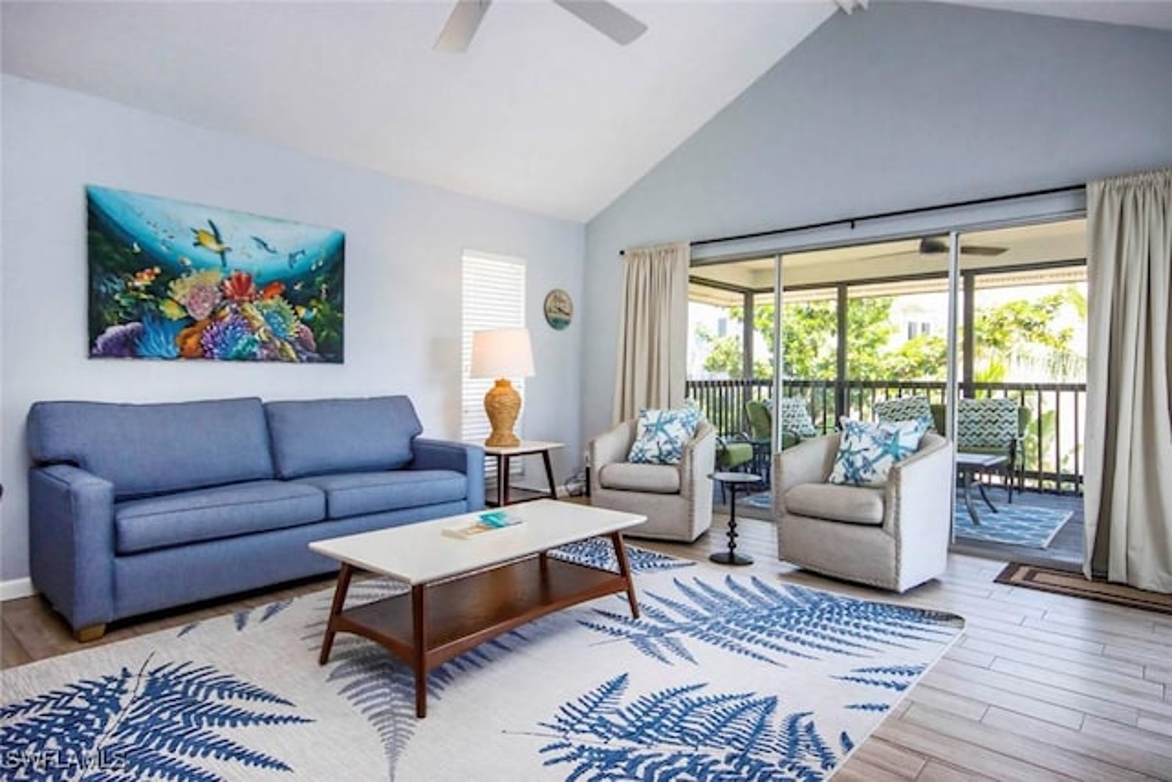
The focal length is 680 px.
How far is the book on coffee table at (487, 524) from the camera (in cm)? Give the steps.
Edge pixels: (444, 534), (516, 516)
Actual size ≈ 32.9 cm
Size in the image = √((516 − 444)² + (534 − 516)²) = 74 px
Depth = focal length × actual size / size in the image = 680 × 32.9 / 74 = 302.3 cm
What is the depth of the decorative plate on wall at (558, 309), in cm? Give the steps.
Edge pixels: (557, 288), (557, 330)
Actual size ≈ 38.6 cm
Size in the image = 330 − 288 = 42 px
Depth = focal length × actual size / size in the image = 680 × 38.6 / 42 = 625.0 cm
